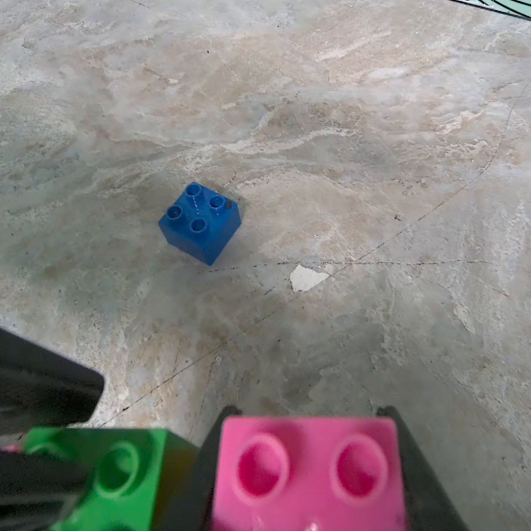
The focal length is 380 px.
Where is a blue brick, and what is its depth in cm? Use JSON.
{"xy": [202, 221], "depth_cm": 20.7}
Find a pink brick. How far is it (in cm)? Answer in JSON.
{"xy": [310, 477], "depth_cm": 6.6}
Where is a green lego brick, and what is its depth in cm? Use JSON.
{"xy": [138, 460], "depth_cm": 8.1}
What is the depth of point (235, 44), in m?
0.336
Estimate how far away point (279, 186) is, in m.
0.249
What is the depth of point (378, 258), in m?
0.222
